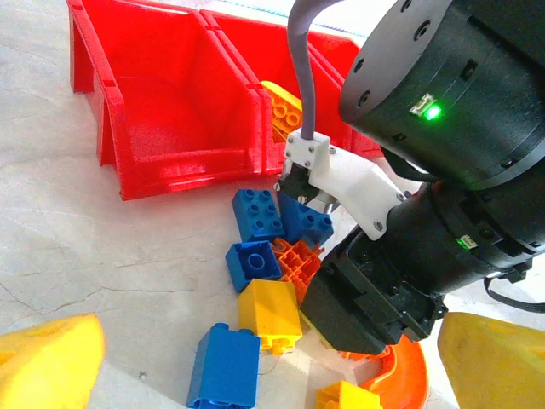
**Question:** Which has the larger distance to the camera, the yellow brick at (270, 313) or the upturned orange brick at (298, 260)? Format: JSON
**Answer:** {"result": "upturned orange brick"}

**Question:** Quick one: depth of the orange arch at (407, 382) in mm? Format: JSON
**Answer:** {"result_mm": 248}

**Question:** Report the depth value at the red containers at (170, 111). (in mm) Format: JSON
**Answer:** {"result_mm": 340}

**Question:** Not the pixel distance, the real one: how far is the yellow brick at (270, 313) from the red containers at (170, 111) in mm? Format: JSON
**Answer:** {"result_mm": 230}

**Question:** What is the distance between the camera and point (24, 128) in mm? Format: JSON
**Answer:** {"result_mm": 262}

